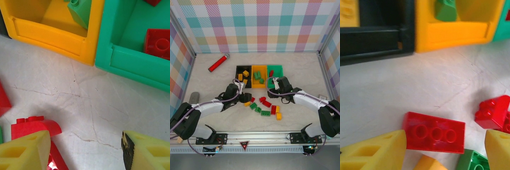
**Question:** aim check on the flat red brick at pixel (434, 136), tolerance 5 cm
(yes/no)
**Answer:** yes

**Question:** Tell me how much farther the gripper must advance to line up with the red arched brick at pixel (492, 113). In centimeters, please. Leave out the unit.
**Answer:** 6.7

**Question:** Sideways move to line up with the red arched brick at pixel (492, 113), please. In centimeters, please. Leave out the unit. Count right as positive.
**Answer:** 5.7

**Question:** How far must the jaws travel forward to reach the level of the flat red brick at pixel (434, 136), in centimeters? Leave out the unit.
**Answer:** 3.1

